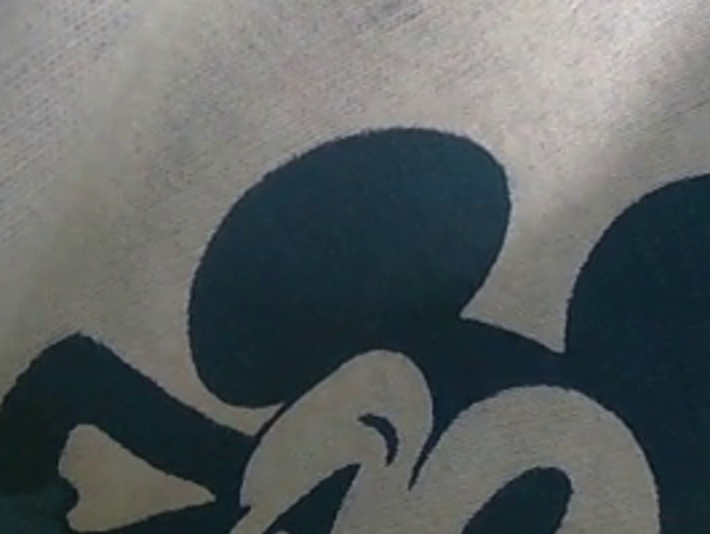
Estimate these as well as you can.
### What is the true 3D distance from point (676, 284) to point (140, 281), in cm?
It's about 4.2 cm.

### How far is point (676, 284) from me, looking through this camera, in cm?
8.3 cm.

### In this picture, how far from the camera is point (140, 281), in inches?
3.0 in from the camera.

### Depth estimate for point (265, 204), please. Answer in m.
Approximately 0.077 m.

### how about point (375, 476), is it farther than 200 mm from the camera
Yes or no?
No

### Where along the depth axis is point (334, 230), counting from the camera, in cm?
It's roughly 7.8 cm from the lens.

